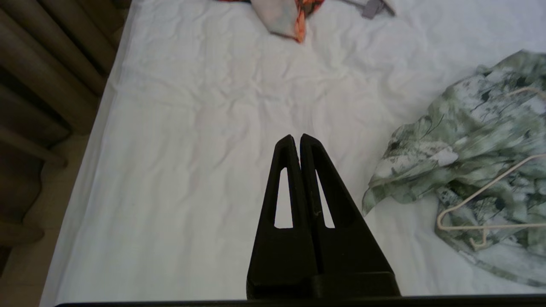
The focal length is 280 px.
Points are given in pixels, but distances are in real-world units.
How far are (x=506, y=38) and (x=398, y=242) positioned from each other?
1.706ft

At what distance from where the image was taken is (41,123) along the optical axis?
1.202m

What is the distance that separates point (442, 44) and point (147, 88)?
0.645 metres

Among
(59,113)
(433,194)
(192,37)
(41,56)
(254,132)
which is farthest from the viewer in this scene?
(59,113)

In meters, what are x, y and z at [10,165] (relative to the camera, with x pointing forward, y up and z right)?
(1.127, -0.026, -1.083)

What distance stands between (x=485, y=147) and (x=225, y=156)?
414mm

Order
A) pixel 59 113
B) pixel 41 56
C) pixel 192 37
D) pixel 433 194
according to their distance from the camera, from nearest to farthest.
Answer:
pixel 433 194, pixel 192 37, pixel 41 56, pixel 59 113

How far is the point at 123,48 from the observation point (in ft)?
2.134

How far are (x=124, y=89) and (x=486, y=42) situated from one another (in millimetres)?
784

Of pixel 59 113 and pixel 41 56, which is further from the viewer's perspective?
pixel 59 113

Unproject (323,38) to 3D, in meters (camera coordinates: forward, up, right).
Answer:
(0.626, 0.277, 0.118)

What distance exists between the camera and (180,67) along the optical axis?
0.608 m

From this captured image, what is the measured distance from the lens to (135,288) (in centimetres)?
42.8

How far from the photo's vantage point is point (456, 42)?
584mm

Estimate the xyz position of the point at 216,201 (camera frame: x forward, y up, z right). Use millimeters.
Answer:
(475, -74, -95)

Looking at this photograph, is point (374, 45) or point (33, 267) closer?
point (374, 45)

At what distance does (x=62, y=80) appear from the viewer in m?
1.098

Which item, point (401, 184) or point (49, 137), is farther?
point (49, 137)

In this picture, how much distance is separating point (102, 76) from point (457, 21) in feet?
4.688

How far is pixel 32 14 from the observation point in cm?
99.9

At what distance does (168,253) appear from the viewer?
1.459 feet

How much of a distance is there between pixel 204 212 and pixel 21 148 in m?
1.100

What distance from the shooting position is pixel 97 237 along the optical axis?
47.0 centimetres
